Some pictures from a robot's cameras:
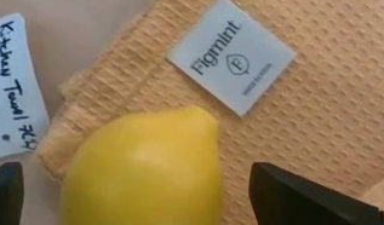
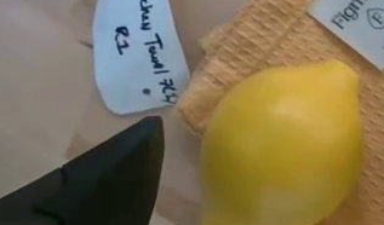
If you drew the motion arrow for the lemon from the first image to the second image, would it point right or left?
Right.
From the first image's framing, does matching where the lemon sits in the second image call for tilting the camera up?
No.
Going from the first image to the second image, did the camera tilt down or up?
Down.
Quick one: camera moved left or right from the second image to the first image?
Right.
